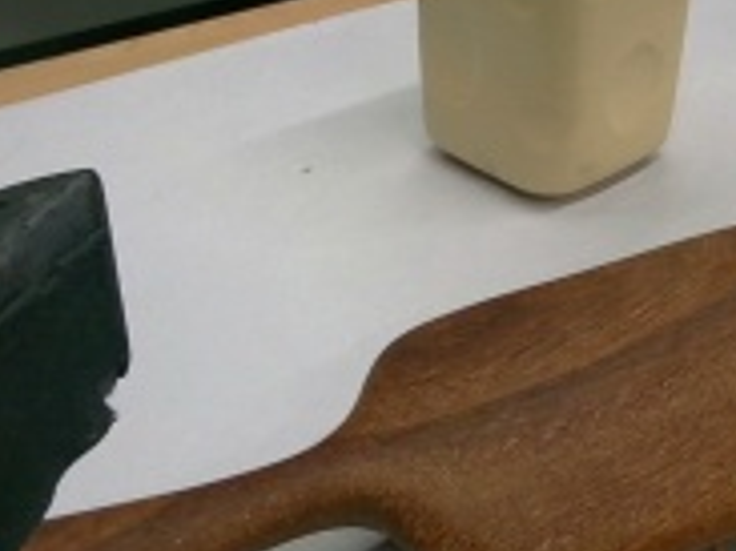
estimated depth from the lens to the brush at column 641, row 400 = 7 inches
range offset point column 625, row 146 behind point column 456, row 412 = 5 inches
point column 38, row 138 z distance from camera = 16 inches
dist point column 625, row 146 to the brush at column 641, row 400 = 7 inches
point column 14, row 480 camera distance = 3 inches
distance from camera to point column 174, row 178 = 14 inches
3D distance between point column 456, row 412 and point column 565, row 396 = 1 inch
